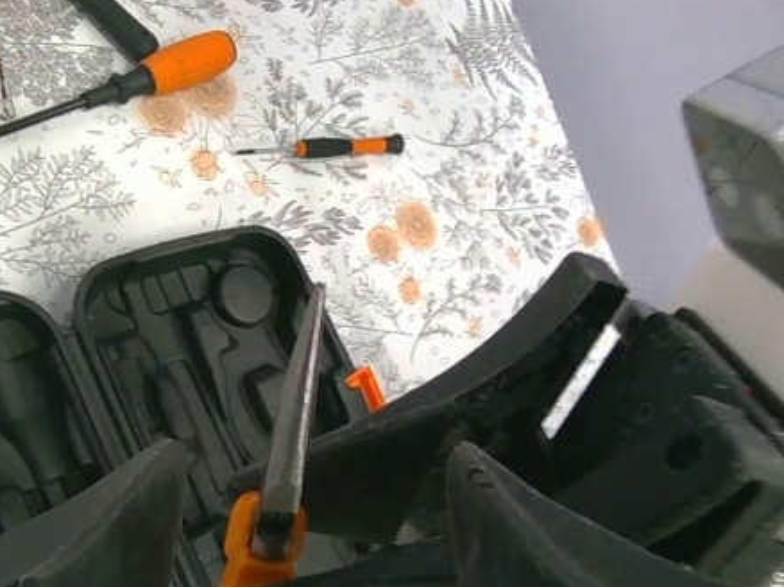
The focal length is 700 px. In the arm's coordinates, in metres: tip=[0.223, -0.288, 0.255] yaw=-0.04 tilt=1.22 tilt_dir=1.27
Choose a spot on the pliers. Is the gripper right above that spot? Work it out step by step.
Pliers: pixel (264, 543)
Where the gripper would land: (277, 463)
Gap right in the image ≈ 0.004 m
Gap up in the image ≈ -0.018 m
Image right, in the arm's axes = (cos(yaw), sin(yaw)) = (cos(-0.04), sin(-0.04)) = (0.999, -0.040)
Image up, in the arm's axes = (-sin(yaw), cos(yaw)) = (0.040, 0.999)
Move = gap right × image right + gap up × image up = 0.004 × (0.999, -0.040) + (-0.018) × (0.040, 0.999) = (0.003, -0.018) m
New position = tip + move = (0.223, -0.288) + (0.003, -0.018) = (0.226, -0.306) m
Distance to move = √(0.003² + (-0.018)²) = 0.018 m
Lined up (within 0.02 m)? 0.018 < 0.02, so yes
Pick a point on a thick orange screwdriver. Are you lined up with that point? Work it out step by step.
Thick orange screwdriver: pixel (196, 59)
Where the gripper would land: (277, 463)
Gap right in the image ≈ 0.056 m (measured in the arm's xy plane; from this camera angle, the point appears left of the landing spot)
Gap up in the image ≈ 0.269 m
Image right, in the arm's axes = (cos(yaw), sin(yaw)) = (cos(-0.04), sin(-0.04)) = (0.999, -0.040)
Image up, in the arm's axes = (-sin(yaw), cos(yaw)) = (0.040, 0.999)
Move = gap right × image right + gap up × image up = 0.056 × (0.999, -0.040) + 0.269 × (0.040, 0.999) = (0.067, 0.266) m
New position = tip + move = (0.223, -0.288) + (0.067, 0.266) = (0.290, -0.022) m
Distance to move = √(0.067² + 0.266²) = 0.274 m
Lined up (within 0.02 m)? 0.274 ≥ 0.02, so no
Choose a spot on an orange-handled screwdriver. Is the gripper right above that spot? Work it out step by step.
Orange-handled screwdriver: pixel (308, 149)
Where the gripper would land: (277, 463)
Gap right in the image ≈ 0.146 m
Gap up in the image ≈ 0.247 m
Image right, in the arm's axes = (cos(yaw), sin(yaw)) = (cos(-0.04), sin(-0.04)) = (0.999, -0.040)
Image up, in the arm's axes = (-sin(yaw), cos(yaw)) = (0.040, 0.999)
Move = gap right × image right + gap up × image up = 0.146 × (0.999, -0.040) + 0.247 × (0.040, 0.999) = (0.156, 0.241) m
New position = tip + move = (0.223, -0.288) + (0.156, 0.241) = (0.379, -0.047) m
Distance to move = √(0.156² + 0.241²) = 0.287 m
Lined up (within 0.02 m)? 0.287 ≥ 0.02, so no
